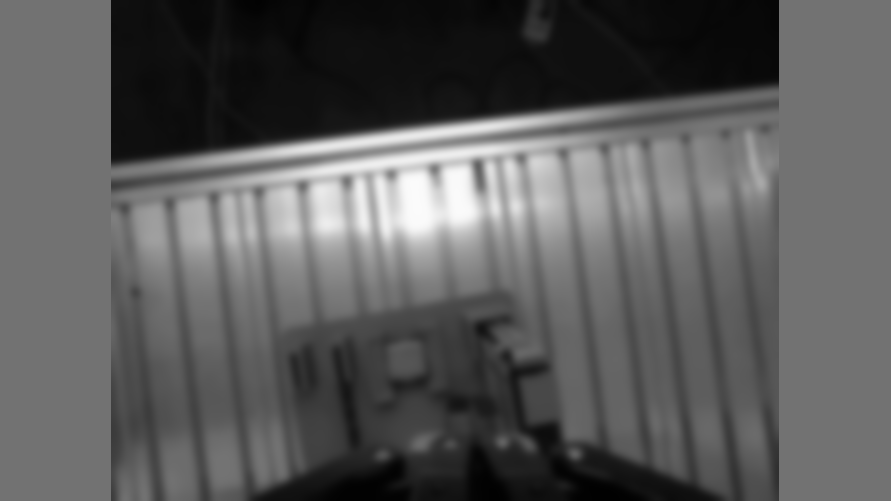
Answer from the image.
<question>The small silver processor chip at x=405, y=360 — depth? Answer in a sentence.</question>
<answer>From the viewpoint of this photo, the small silver processor chip at x=405, y=360 is 0.352 meters away.</answer>
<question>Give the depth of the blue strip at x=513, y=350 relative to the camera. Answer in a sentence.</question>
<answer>From the lens, the blue strip at x=513, y=350 is about 0.223 meters away.</answer>
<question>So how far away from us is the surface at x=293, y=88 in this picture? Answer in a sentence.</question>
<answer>The distance from the camera to the surface at x=293, y=88 is 1.209 meters.</answer>
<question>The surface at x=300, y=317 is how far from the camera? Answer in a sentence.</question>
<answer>The surface at x=300, y=317 appears at a camera distance of 0.371 meters.</answer>
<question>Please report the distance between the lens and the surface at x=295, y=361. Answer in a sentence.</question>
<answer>From the viewpoint of this photo, the surface at x=295, y=361 is 0.345 meters away.</answer>
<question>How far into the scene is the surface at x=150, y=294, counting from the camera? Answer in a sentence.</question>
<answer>The camera sees the surface at x=150, y=294 at a depth of 0.366 meters.</answer>
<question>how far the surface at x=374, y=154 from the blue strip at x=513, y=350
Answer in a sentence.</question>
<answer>The blue strip at x=513, y=350 lies at a distance from the surface at x=374, y=154 of about 0.241 meters.</answer>
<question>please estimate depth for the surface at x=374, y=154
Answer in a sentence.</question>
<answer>Seen from the camera, the surface at x=374, y=154 lies at a depth of 0.386 meters.</answer>
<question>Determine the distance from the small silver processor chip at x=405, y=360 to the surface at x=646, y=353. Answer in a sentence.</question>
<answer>A straight line from the small silver processor chip at x=405, y=360 to the surface at x=646, y=353 would be 0.223 meters long.</answer>
